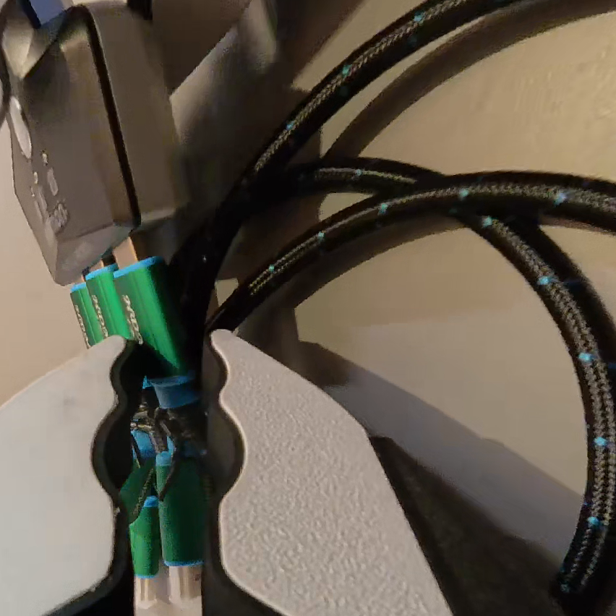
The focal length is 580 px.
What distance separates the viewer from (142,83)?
0.107 m

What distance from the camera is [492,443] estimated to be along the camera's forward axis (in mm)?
124

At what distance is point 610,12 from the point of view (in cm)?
11.3

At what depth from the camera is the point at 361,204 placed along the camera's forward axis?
12.7 centimetres

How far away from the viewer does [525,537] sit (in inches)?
4.79

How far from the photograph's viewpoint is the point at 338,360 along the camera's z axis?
143 mm

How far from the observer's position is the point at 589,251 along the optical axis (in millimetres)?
115

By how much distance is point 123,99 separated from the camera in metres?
0.105

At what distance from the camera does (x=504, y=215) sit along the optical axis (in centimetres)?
11.7
